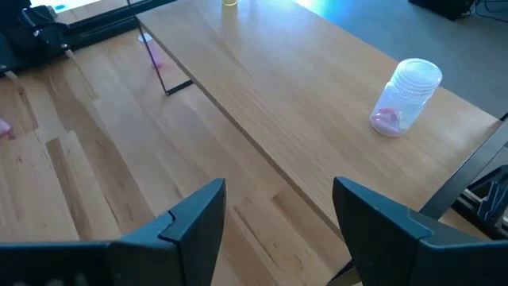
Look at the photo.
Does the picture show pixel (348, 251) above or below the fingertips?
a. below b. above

a. below

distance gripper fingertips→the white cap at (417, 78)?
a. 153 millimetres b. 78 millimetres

a. 153 millimetres

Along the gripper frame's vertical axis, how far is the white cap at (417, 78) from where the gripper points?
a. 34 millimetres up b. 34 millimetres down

a. 34 millimetres up

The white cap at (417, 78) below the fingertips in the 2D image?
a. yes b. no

b. no

